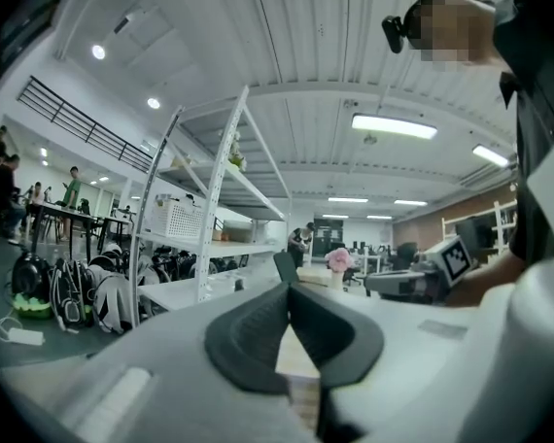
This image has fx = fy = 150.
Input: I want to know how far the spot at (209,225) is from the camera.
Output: 23.9 in.
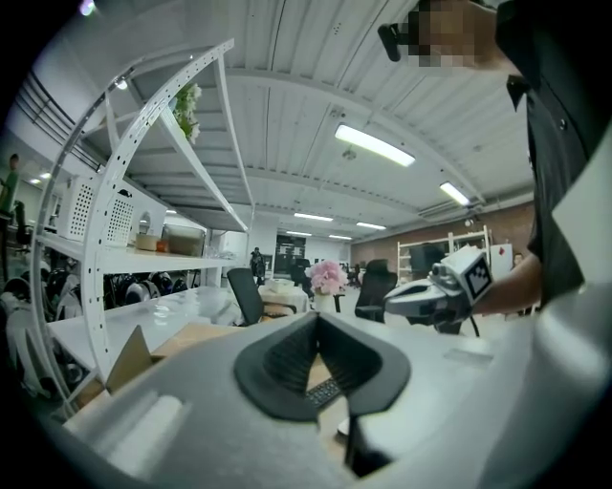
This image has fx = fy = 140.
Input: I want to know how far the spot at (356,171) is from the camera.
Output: 105.5 in.
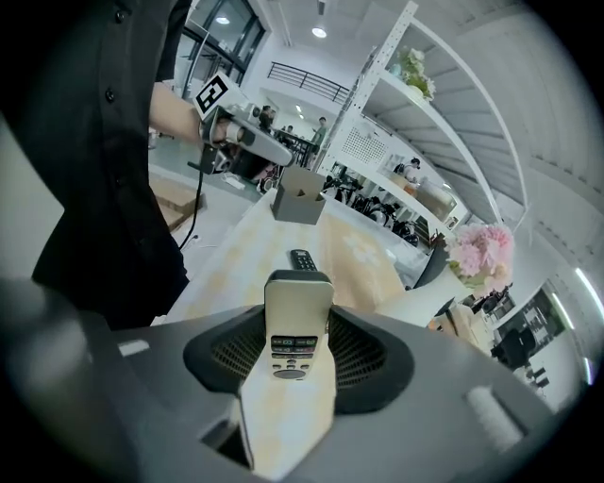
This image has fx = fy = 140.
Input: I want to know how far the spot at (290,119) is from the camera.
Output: 173.3 in.
